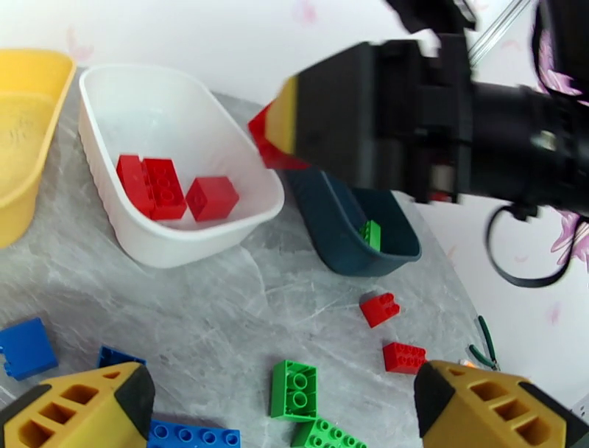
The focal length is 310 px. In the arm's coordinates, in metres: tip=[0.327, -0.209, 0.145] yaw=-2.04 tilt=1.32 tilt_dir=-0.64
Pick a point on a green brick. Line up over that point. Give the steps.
Green brick: pixel (293, 403)
Going straight down, the gripper lands at: (179, 422)
Gap right in the picture ≈ 0.081 m
Gap up in the picture ≈ 0.026 m
Picture right, in the arm's axes = (cos(yaw), sin(yaw)) = (cos(-2.04), sin(-2.04)) = (-0.452, -0.892)
Picture up, in the arm's axes = (-sin(yaw), cos(yaw)) = (0.892, -0.452)
Move = gap right × picture right + gap up × picture up = 0.081 × (-0.452, -0.892) + 0.026 × (0.892, -0.452) = (-0.013, -0.084) m
Goal = tip + move = (0.327, -0.209) + (-0.013, -0.084) = (0.314, -0.293) m
Length of the move = √((-0.013)² + (-0.084)²) = 0.085 m
Already lined up (within 0.02 m)? 0.085 ≥ 0.02, so no
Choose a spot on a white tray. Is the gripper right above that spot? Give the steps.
White tray: pixel (148, 110)
Going straight down, the gripper lands at: (179, 422)
Gap right in the picture ≈ -0.130 m
Gap up in the picture ≈ 0.322 m
Picture right, in the arm's axes = (cos(yaw), sin(yaw)) = (cos(-2.04), sin(-2.04)) = (-0.452, -0.892)
Picture up, in the arm's axes = (-sin(yaw), cos(yaw)) = (0.892, -0.452)
Move = gap right × picture right + gap up × picture up = -0.130 × (-0.452, -0.892) + 0.322 × (0.892, -0.452) = (0.346, -0.030) m
Goal = tip + move = (0.327, -0.209) + (0.346, -0.030) = (0.673, -0.239) m
Length of the move = √(0.346² + (-0.030)²) = 0.347 m
Lined up (within 0.02 m)? 0.347 ≥ 0.02, so no
